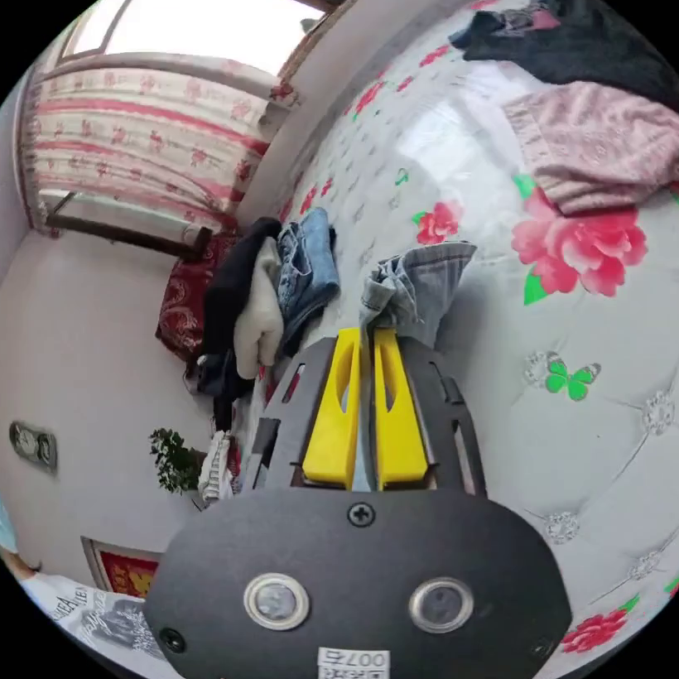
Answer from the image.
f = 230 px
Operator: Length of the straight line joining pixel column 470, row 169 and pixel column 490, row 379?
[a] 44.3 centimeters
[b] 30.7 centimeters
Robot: [b] 30.7 centimeters
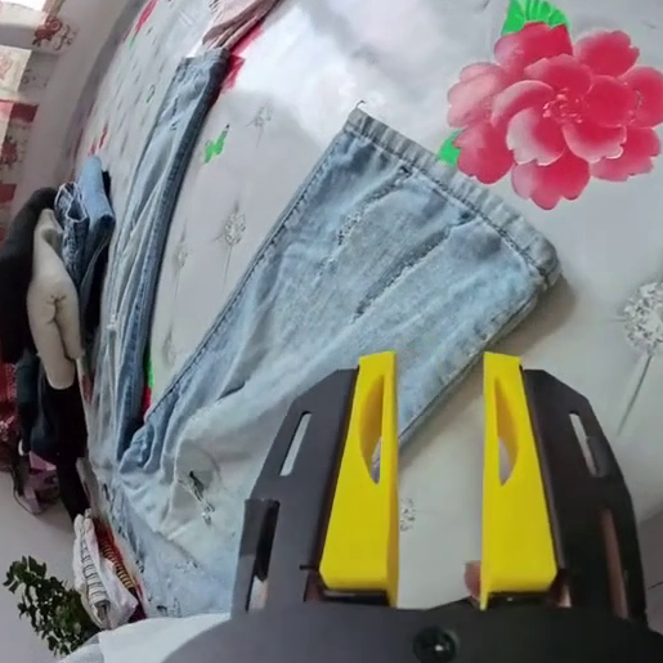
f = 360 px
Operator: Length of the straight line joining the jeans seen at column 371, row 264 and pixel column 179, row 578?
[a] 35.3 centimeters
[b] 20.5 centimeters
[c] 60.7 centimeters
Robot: [c] 60.7 centimeters
